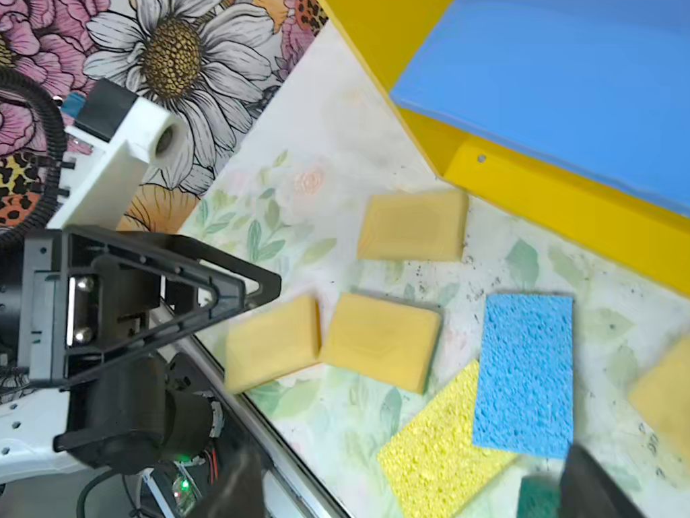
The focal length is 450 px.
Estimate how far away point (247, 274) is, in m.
0.311
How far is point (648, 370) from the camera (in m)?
0.353
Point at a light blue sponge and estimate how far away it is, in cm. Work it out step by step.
Pixel: (528, 372)
Edges: (479, 370), (572, 378)
Size in pixels = sqrt((572 - 479)**2 + (378 - 370)**2) = 93 px
Physical size ~ 7.3 cm
Distance from the camera = focal length * physical size / size in pixels = 450 * 7.3 / 93 = 35.3 cm
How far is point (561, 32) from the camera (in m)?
0.344
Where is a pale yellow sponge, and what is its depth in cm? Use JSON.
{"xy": [438, 471], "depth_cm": 37.3}
